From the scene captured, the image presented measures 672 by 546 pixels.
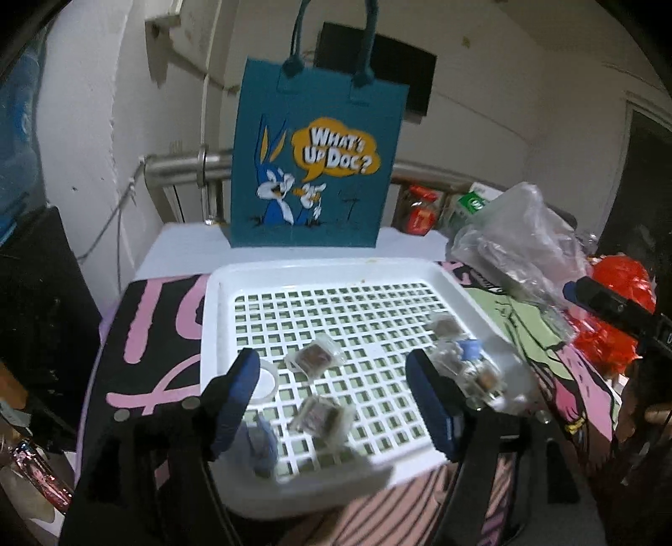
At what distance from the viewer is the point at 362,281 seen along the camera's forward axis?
344mm

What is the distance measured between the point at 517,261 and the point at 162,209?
73.3cm

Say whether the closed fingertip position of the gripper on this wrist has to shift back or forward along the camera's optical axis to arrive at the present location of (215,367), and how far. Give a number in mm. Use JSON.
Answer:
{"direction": "forward", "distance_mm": 49}

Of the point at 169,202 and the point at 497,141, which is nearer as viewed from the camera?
the point at 169,202

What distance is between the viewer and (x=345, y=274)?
0.333m

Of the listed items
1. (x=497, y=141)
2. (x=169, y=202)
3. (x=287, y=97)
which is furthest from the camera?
(x=497, y=141)

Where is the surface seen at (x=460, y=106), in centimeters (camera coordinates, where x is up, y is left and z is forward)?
(129.9, -93.2, 139.5)

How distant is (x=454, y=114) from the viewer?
143.3cm

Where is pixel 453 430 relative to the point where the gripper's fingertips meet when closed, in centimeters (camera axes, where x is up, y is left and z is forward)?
(-1.2, -3.8, -6.5)

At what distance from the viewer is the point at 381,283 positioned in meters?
0.349

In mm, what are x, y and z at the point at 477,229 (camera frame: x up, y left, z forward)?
(110, -292, 455)

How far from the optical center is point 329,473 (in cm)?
14.9

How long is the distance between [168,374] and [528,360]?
0.437 m

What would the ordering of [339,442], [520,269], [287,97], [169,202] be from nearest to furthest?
[339,442]
[287,97]
[520,269]
[169,202]

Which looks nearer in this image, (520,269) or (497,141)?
(520,269)

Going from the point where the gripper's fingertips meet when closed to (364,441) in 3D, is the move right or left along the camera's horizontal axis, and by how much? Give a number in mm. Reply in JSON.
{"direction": "right", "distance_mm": 24}

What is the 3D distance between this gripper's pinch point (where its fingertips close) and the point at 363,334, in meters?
0.143

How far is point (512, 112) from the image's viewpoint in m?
1.454

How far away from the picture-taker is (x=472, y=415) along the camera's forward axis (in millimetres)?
67

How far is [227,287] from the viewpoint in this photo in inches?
10.93

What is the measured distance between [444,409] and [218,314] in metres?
0.213

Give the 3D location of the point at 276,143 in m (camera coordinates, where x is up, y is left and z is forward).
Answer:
(0.208, 0.083, 0.336)

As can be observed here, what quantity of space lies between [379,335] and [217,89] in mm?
1296

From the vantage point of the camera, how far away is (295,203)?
400 mm

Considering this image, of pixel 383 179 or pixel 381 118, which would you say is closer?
pixel 381 118

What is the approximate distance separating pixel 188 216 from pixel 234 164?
0.421 m

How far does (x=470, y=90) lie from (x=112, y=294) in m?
2.254
